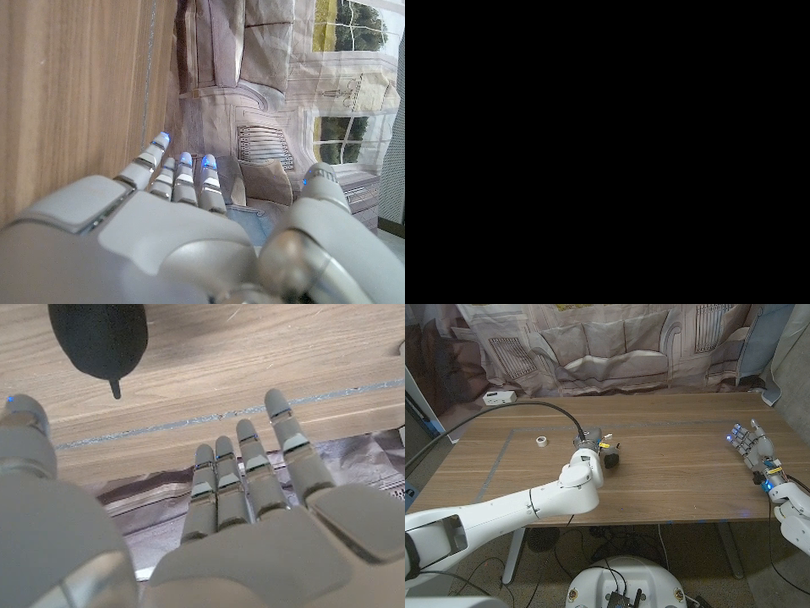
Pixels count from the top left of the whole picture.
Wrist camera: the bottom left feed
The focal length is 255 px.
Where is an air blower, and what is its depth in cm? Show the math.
Position in the image: (97, 321)
Edges: (54, 333), (146, 321)
Size in pixels = √((146 − 54)² + (333 − 321)²) = 93 px
Actual size ≈ 4.9 cm
Depth = focal length × actual size ÷ size in pixels = 255 × 4.9 ÷ 93 = 13.4 cm
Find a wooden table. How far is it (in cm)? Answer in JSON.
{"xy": [311, 327], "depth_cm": 22.4}
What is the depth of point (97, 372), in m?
0.159
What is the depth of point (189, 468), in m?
0.643
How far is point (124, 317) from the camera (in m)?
0.135
